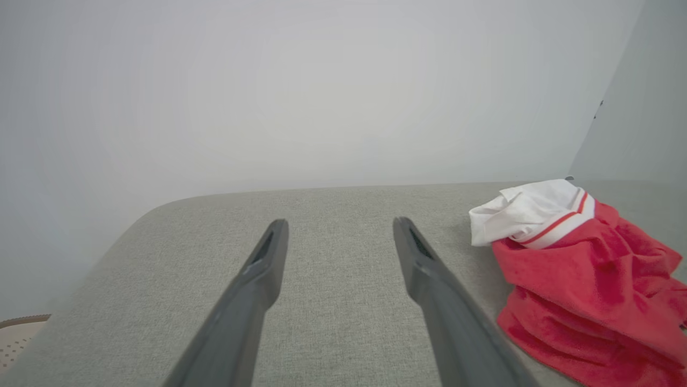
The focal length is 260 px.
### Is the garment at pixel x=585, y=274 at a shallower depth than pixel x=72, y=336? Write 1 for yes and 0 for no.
1

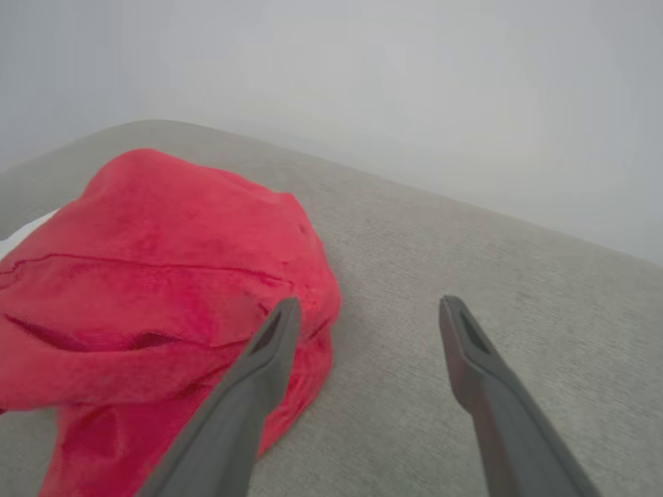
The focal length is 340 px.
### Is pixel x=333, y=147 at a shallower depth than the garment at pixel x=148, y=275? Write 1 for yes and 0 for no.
0

